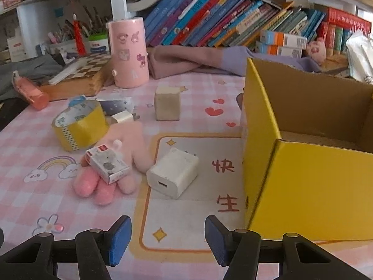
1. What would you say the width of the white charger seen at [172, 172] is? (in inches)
2.3
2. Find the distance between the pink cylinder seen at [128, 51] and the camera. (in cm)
46.1
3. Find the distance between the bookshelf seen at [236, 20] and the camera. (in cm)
59.1
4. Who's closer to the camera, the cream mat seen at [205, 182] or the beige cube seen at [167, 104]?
cream mat
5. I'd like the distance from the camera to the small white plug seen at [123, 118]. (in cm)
35.7
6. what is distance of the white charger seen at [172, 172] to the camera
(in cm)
25.5
